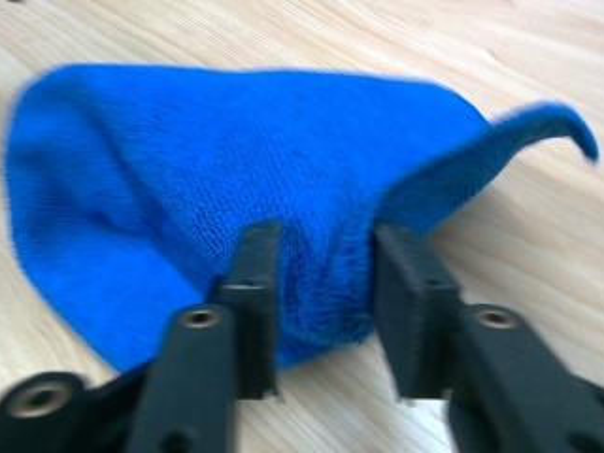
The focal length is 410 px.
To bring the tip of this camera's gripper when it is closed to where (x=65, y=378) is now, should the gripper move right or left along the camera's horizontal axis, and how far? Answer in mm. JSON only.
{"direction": "left", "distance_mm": 40}

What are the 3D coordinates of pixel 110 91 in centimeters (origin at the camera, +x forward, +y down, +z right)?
(15.2, -5.1, -7.2)

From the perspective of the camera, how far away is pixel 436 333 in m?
0.072

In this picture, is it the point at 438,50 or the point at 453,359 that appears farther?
the point at 438,50

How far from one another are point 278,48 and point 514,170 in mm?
153

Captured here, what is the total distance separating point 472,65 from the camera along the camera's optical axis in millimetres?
218

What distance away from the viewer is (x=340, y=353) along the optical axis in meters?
0.138

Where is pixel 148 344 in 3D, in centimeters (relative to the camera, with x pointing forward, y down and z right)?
(13.0, 3.8, -5.0)

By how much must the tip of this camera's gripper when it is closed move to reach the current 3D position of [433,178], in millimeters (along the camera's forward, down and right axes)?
(6, -20, 32)

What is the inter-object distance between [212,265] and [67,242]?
7.6cm

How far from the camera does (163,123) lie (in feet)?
0.491

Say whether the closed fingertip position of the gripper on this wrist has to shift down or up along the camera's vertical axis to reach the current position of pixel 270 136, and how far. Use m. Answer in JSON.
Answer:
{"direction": "up", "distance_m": 0.040}

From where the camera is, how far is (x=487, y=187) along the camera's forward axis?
0.171m

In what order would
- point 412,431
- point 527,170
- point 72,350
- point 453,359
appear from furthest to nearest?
1. point 527,170
2. point 72,350
3. point 412,431
4. point 453,359

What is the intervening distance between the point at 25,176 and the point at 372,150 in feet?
0.449

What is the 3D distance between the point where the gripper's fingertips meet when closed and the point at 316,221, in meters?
0.011

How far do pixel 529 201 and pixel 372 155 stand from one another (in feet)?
0.221

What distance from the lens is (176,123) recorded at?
0.493 feet

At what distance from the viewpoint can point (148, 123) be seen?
14.9 cm

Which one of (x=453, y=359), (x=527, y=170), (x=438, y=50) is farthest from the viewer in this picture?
(x=438, y=50)

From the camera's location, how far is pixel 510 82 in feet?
0.678

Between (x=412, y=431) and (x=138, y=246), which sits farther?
(x=138, y=246)

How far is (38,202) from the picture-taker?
160 millimetres

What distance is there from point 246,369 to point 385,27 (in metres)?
0.235

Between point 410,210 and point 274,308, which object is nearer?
point 274,308

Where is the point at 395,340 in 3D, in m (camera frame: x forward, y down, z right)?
(0.081, 0.022, 0.018)
